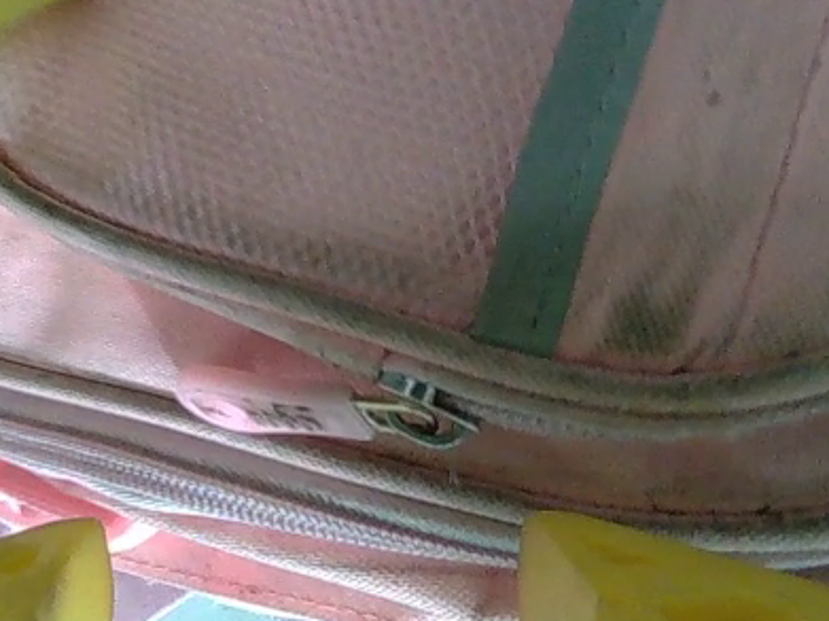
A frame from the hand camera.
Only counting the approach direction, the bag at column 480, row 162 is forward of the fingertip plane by 22mm.
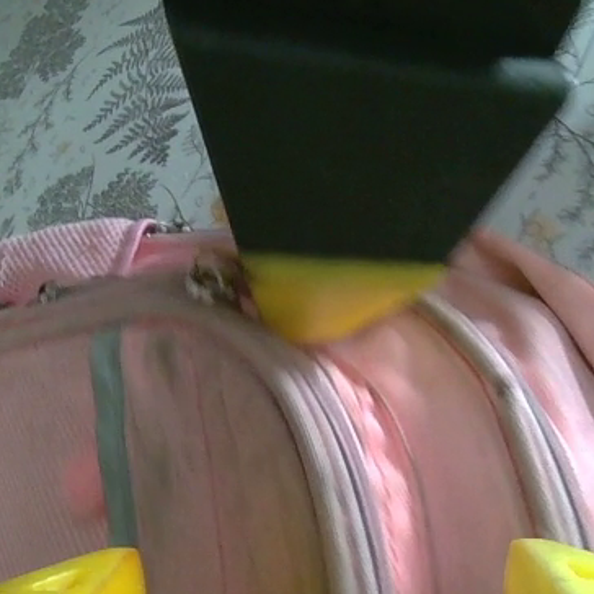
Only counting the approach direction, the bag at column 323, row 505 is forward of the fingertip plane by 19mm.
